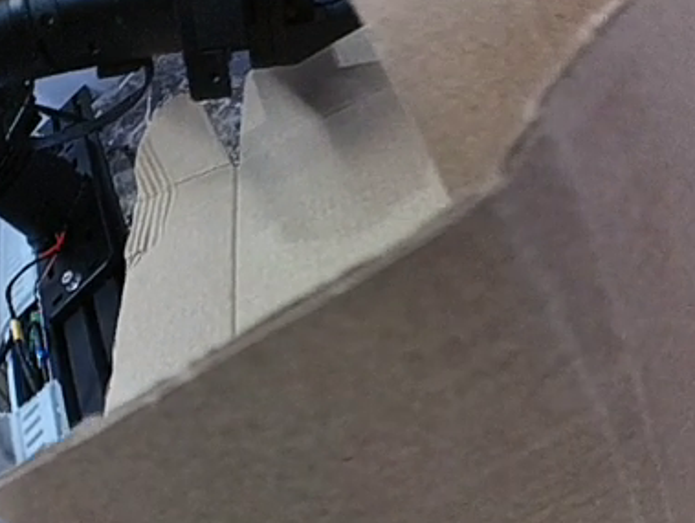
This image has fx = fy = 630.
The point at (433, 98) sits 6.4 centimetres from the camera.
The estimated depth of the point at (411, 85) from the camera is 6.4 centimetres.
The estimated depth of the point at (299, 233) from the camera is 21.9 centimetres.
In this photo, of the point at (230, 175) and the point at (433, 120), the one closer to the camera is the point at (433, 120).
